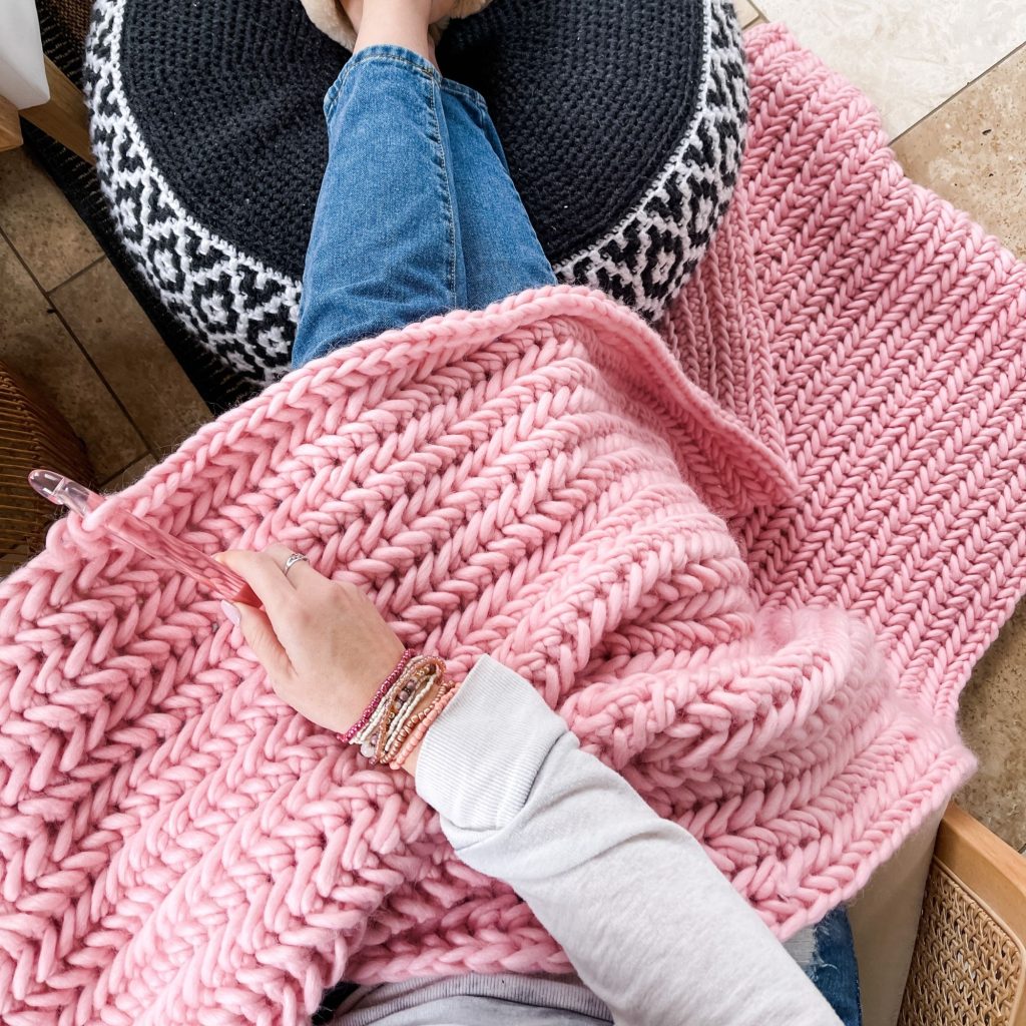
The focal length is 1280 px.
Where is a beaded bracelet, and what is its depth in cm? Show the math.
Pixel: (402, 710)
Edge pixels: (367, 756), (440, 659)
Span in pixels = √((440 - 367)² + (756 - 659)²) = 121 px
True span ≈ 6.7 cm
Depth = focal length × true span / span in pixels = 1280 × 6.7 / 121 = 70.9 cm
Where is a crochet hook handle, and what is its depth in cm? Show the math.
Pixel: (145, 538)
Edge pixels: (29, 474), (259, 601)
Span in pixels = √((259 - 29)² + (601 - 474)²) = 263 px
True span ≈ 14.4 cm
Depth = focal length × true span / span in pixels = 1280 × 14.4 / 263 = 70.1 cm
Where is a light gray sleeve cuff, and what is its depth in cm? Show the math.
Pixel: (485, 748)
Edge pixels: (453, 822), (520, 676)
Span in pixels = √((520 - 453)² + (822 - 676)²) = 161 px
True span ≈ 8.7 cm
Depth = focal length × true span / span in pixels = 1280 × 8.7 / 161 = 69.2 cm
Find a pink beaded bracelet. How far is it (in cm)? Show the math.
Pixel: (424, 726)
Edge pixels: (391, 768), (457, 683)
Span in pixels = √((457 - 391)² + (768 - 683)²) = 108 px
True span ≈ 5.9 cm
Depth = focal length × true span / span in pixels = 1280 × 5.9 / 108 = 69.9 cm
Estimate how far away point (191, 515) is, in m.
0.762
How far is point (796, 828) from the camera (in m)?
0.768
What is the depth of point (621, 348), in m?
0.886
